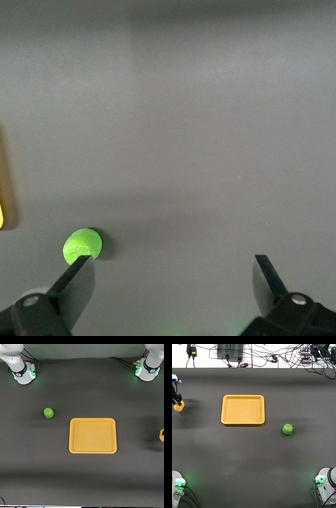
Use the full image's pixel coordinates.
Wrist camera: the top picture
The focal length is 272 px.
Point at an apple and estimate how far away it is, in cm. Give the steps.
Pixel: (83, 245)
Edges: (63, 249), (101, 240)
Apparent span = √((101 - 63)² + (249 - 240)²) = 39 px
Real span ≈ 7.9 cm
Distance = focal length × real span / apparent span = 272 × 7.9 / 39 = 55.1 cm
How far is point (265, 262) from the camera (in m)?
0.138
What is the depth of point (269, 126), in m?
0.553
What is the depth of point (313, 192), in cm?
57.7
